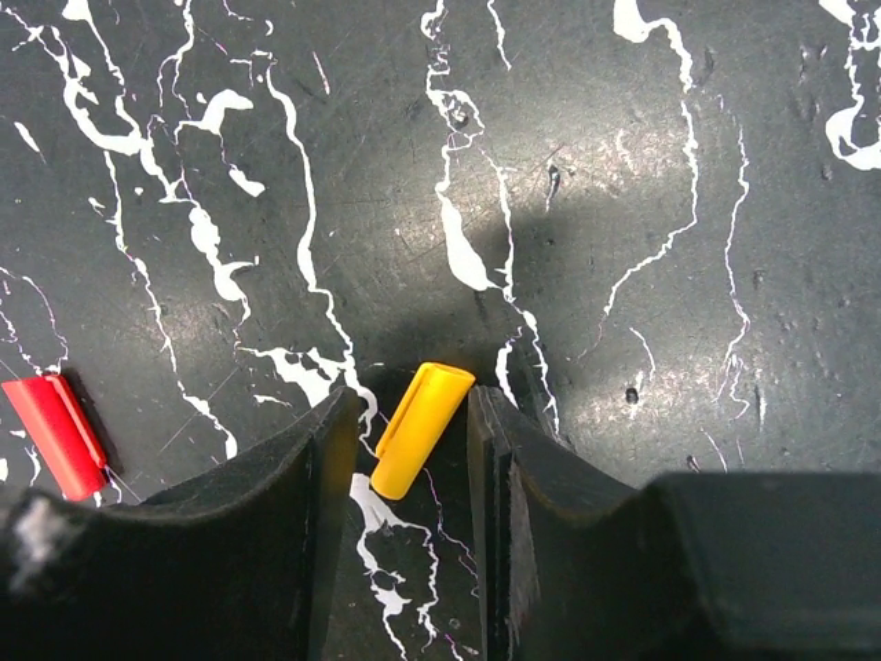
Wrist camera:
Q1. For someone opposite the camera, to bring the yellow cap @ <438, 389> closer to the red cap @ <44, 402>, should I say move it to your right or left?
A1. right

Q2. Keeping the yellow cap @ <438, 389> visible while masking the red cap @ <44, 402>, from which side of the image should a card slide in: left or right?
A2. left

